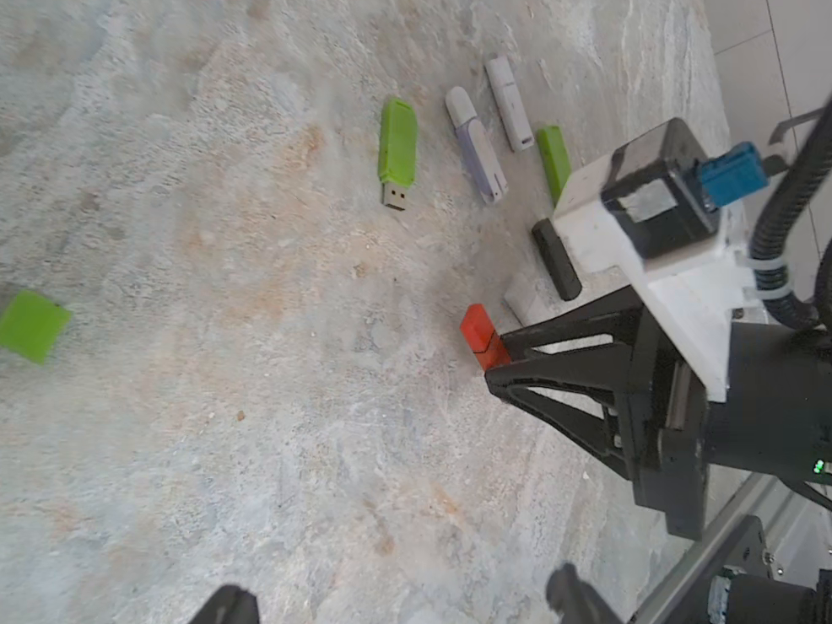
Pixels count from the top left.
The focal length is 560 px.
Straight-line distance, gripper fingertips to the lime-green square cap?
149 mm from the fingertips.
